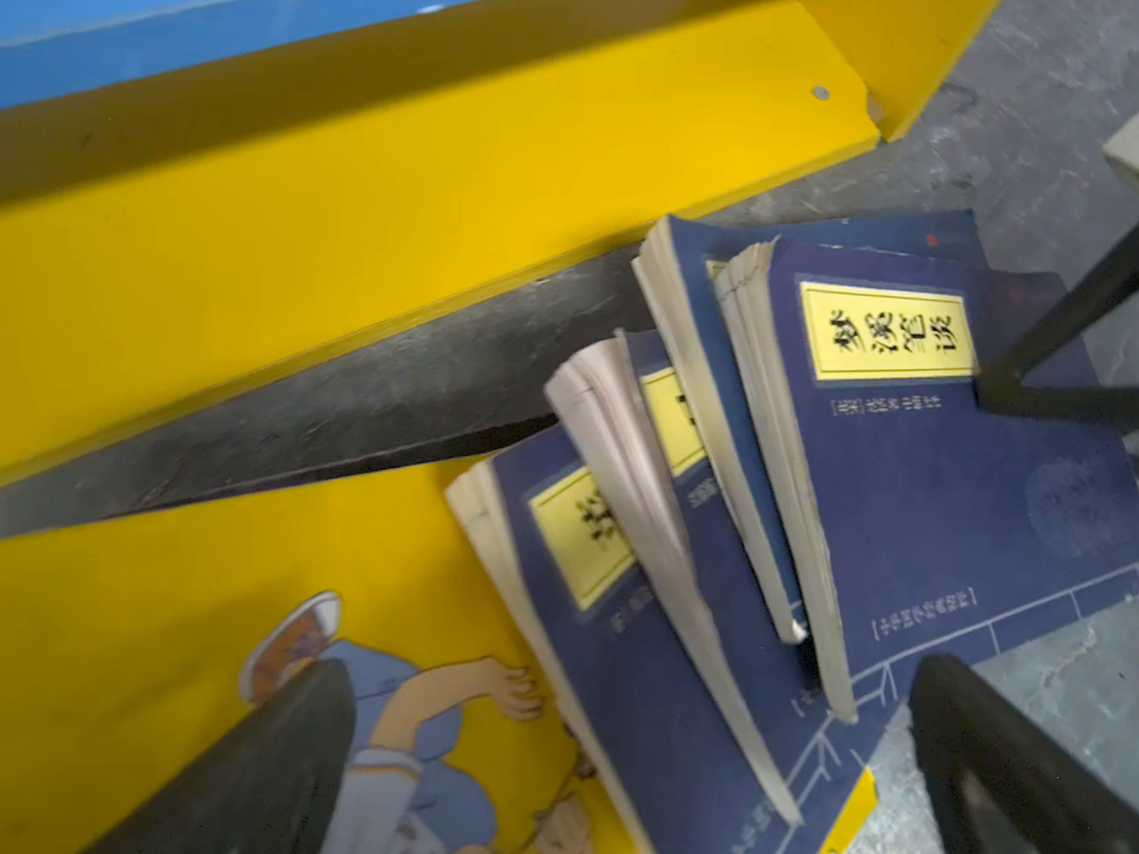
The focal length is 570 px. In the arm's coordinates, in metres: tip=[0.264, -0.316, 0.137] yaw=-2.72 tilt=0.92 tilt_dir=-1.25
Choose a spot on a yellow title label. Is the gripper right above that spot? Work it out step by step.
Yellow title label: pixel (882, 334)
Going straight down, the gripper lands at: (586, 689)
Gap right in the image: about 0.094 m
Gap up in the image: about 0.094 m
Image right, in the arm's axes = (cos(yaw), sin(yaw)) = (cos(-2.72), sin(-2.72)) = (-0.912, -0.409)
Image up, in the arm's axes = (-sin(yaw), cos(yaw)) = (0.409, -0.912)
Move = gap right * image right + gap up * image up = 0.094 * (-0.912, -0.409) + 0.094 * (0.409, -0.912) = (-0.047, -0.124) m
Target = tip + move = (0.264, -0.316) + (-0.047, -0.124) = (0.217, -0.440) m
Distance to move = sqrt((-0.047)^2 + (-0.124)^2) = 0.133 m
Lined up (within 0.02 m)? 0.133 >= 0.02, so no
